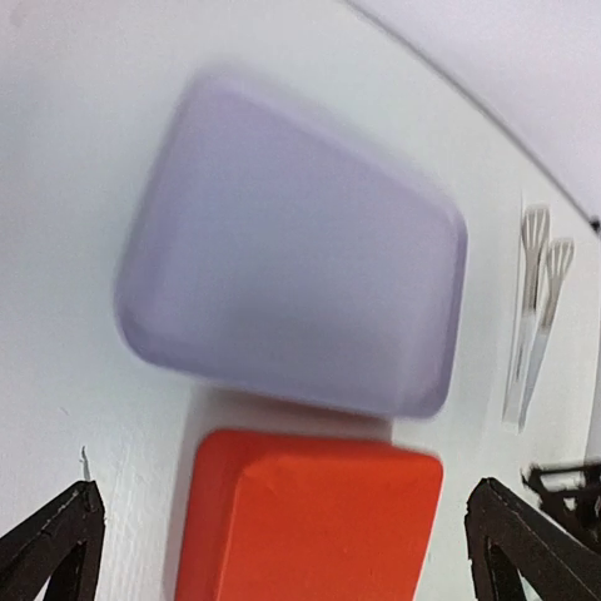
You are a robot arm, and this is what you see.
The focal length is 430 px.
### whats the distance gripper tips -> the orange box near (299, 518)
6 inches

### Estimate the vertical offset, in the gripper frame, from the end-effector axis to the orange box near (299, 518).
down 5 inches

